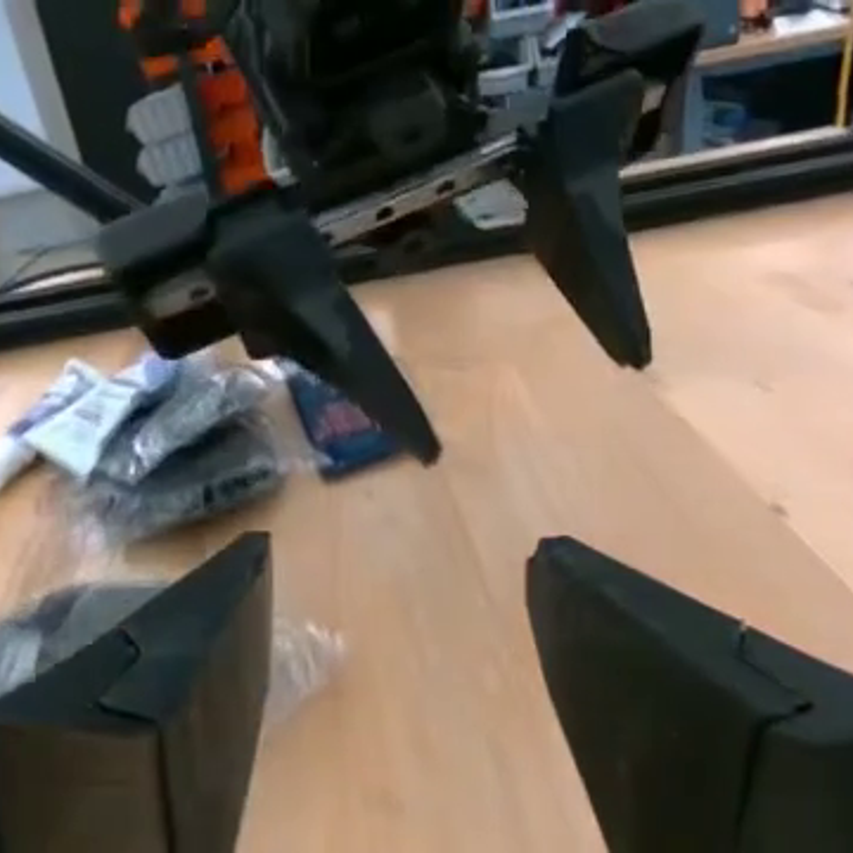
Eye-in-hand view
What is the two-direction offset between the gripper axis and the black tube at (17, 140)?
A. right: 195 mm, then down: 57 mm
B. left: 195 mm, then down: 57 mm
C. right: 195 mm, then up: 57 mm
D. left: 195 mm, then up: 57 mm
D.
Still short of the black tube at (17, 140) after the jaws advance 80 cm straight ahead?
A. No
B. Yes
A.
